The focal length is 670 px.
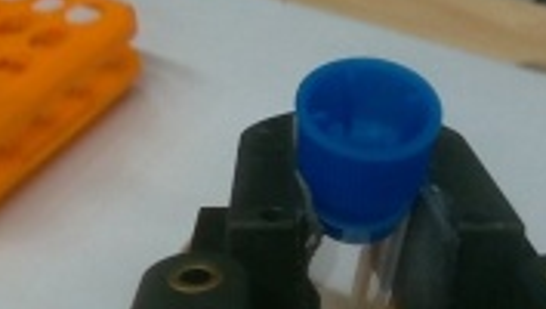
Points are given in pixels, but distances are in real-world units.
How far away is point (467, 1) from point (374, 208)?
37.2cm

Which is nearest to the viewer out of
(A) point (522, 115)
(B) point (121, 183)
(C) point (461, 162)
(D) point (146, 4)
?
(C) point (461, 162)

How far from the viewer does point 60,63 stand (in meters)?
0.278

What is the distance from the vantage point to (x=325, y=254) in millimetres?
91

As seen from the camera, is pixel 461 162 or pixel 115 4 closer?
pixel 461 162

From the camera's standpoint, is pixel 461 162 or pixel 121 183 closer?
pixel 461 162

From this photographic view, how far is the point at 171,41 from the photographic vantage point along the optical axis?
0.368m

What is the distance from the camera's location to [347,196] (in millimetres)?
83

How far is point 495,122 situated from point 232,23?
15.5cm

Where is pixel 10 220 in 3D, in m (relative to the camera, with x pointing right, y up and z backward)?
(-0.109, -0.027, -0.279)

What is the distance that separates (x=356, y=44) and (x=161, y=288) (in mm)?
306

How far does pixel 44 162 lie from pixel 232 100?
0.303 feet

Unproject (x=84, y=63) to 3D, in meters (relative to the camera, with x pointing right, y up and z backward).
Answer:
(-0.080, 0.039, -0.286)

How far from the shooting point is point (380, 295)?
94 millimetres

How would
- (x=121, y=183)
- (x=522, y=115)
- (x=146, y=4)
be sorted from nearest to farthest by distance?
(x=121, y=183) → (x=522, y=115) → (x=146, y=4)

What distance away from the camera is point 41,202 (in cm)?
28.6

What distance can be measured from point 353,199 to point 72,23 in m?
0.244

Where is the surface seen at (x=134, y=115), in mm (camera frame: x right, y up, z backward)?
(-67, 19, -325)

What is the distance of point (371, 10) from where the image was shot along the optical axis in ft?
1.375

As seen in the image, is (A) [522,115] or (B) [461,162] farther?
(A) [522,115]

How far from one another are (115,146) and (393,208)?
241mm

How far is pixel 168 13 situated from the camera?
0.389 metres

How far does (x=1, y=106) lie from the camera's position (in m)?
0.258
